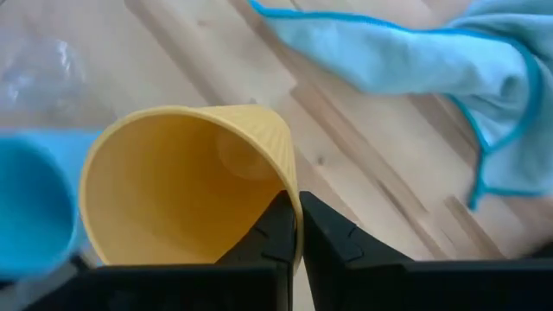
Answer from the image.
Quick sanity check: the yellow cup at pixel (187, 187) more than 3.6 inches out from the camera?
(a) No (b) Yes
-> b
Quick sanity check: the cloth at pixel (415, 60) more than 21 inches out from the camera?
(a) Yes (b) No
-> b
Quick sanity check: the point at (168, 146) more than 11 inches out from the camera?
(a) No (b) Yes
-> a
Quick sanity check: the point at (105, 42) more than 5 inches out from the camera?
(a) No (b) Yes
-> b
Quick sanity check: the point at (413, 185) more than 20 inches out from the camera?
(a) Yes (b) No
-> b
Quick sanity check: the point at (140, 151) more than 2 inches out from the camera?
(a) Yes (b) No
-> a
